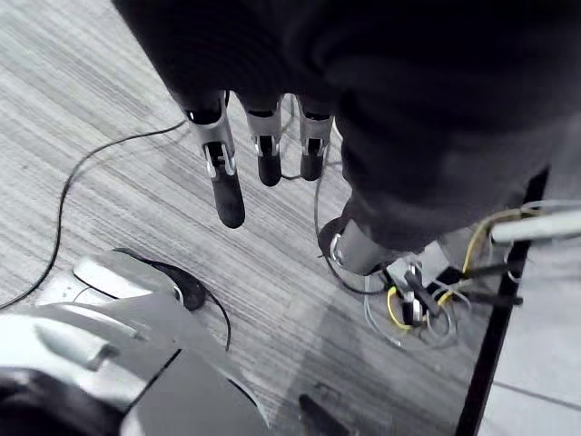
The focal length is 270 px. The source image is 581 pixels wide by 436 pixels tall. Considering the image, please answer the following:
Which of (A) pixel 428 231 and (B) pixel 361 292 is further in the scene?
(B) pixel 361 292

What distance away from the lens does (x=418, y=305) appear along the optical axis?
2.209 feet

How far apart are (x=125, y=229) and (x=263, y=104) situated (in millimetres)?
538

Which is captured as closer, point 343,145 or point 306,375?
point 343,145

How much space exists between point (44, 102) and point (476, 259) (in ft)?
3.630

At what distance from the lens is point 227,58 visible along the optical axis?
2.52 inches

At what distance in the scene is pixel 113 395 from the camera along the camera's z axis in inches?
3.91

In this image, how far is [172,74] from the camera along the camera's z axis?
0.071 m

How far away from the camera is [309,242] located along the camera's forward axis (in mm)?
661

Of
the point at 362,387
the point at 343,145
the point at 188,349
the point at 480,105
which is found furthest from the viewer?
the point at 362,387

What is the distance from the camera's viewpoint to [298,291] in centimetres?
62.6

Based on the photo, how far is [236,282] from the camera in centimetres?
58.7

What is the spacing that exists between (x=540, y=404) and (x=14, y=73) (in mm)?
1272

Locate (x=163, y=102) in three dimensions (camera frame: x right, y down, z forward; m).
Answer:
(-0.304, -0.284, 0.611)

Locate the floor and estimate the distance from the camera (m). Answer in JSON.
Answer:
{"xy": [110, 101], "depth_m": 0.567}

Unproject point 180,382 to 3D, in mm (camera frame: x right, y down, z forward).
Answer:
(-53, 69, 121)

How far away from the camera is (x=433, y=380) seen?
0.686 metres

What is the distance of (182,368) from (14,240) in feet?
1.899
